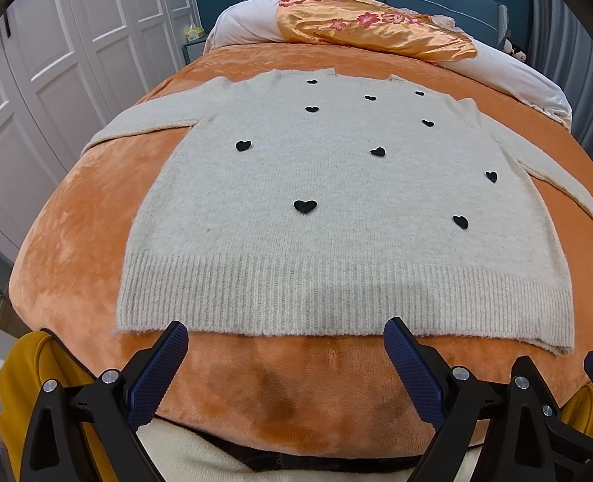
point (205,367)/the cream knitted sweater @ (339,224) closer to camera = Point (205,367)
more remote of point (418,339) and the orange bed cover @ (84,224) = The orange bed cover @ (84,224)
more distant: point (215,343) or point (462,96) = Point (462,96)
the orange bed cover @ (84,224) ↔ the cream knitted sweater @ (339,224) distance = 31.0 centimeters
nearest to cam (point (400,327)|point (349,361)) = Point (400,327)
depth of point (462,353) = 15.0 centimeters
